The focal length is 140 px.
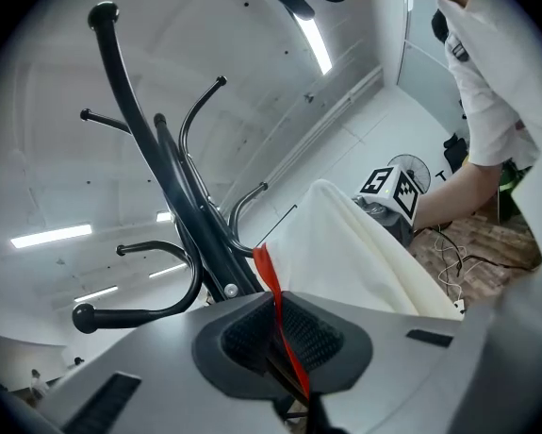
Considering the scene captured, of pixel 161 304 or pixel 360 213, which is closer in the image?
pixel 360 213

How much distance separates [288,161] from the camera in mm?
2864

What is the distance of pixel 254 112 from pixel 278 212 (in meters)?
2.336

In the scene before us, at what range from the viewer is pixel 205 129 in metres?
2.283

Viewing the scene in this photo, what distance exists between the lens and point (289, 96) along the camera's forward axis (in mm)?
2563

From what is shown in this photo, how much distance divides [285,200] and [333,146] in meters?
1.669

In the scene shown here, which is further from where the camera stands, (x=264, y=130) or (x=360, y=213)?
(x=264, y=130)

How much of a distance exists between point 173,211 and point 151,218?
3686mm

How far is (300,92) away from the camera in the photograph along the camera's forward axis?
2.559 m

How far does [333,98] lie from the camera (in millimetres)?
2426

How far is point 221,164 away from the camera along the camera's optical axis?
3.159 metres

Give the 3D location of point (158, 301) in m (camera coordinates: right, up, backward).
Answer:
(-3.793, -2.761, -3.637)

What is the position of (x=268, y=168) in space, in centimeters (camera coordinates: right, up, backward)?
(-7.4, 119.3, -341.3)

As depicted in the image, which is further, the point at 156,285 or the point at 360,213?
the point at 156,285

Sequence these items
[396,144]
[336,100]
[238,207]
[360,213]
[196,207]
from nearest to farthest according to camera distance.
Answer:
[360,213] → [196,207] → [238,207] → [396,144] → [336,100]

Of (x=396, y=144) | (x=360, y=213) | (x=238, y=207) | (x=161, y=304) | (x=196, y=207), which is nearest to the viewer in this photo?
(x=360, y=213)

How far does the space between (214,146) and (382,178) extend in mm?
3143

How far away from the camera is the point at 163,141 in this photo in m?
0.204

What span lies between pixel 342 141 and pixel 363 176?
88.3cm

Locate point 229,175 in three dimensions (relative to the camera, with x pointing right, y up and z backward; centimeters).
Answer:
(-106.9, 108.5, -355.9)

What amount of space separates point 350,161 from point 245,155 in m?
2.396

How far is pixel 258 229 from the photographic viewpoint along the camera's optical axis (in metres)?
3.999

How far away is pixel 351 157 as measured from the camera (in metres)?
2.605
